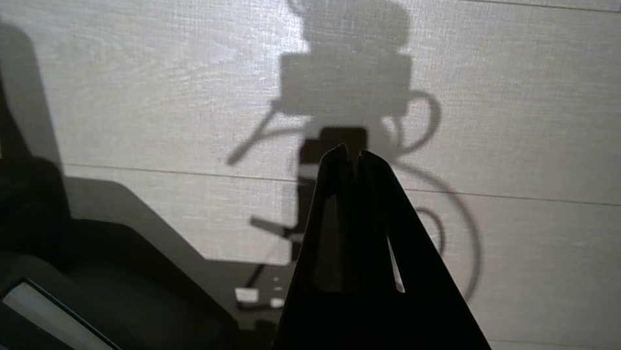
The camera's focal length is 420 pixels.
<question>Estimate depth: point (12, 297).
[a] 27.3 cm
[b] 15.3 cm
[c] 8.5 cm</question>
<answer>a</answer>
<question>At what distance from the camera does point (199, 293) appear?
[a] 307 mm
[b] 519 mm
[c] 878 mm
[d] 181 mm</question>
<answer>b</answer>
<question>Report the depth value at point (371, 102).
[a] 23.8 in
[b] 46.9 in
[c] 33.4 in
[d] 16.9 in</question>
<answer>d</answer>
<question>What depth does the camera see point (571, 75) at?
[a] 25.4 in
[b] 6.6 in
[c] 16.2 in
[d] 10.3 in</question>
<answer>c</answer>
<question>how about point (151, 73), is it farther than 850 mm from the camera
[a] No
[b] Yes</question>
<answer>a</answer>
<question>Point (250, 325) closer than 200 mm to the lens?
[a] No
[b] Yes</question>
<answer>a</answer>
